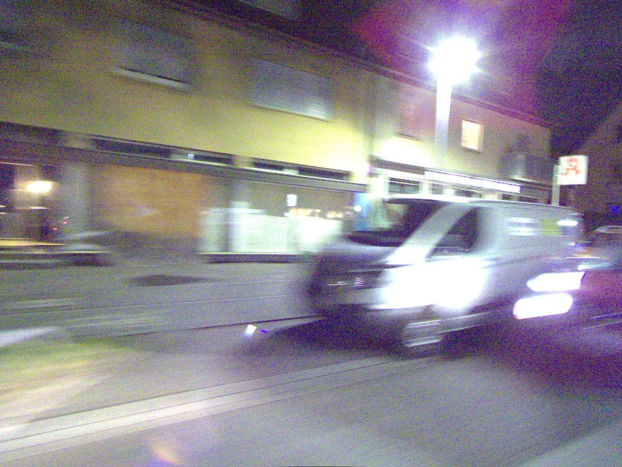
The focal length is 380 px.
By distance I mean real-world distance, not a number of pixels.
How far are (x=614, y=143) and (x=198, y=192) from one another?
33.3m

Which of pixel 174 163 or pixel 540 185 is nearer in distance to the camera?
pixel 174 163

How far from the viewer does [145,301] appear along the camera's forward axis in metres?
6.34

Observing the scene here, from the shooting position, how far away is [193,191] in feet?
35.5

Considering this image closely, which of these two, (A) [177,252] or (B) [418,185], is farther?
(B) [418,185]

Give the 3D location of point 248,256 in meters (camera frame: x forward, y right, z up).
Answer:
(11.72, -1.89, -0.68)

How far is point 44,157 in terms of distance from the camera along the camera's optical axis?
9890 millimetres

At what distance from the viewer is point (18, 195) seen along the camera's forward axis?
12.2m

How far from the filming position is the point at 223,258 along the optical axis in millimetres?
11471

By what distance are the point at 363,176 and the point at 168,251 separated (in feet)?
24.6

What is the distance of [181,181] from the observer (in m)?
10.6

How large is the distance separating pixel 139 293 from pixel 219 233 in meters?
5.41

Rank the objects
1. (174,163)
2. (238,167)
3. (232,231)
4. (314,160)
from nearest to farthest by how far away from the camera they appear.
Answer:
(174,163) < (238,167) < (232,231) < (314,160)

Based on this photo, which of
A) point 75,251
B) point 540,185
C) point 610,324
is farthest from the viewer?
point 540,185

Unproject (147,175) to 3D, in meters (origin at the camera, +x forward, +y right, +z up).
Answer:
(10.22, -4.30, 1.46)

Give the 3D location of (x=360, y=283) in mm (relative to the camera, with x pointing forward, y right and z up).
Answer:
(4516, 595, -566)

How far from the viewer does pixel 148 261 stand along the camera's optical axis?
33.8 feet

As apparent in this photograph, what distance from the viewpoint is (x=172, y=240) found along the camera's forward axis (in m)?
10.6

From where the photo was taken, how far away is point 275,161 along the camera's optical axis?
42.3 ft

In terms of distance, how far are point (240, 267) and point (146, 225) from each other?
2.65 m

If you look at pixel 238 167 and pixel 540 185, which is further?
pixel 540 185

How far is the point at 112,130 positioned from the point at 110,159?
104 cm

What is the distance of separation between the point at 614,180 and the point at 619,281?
108 ft
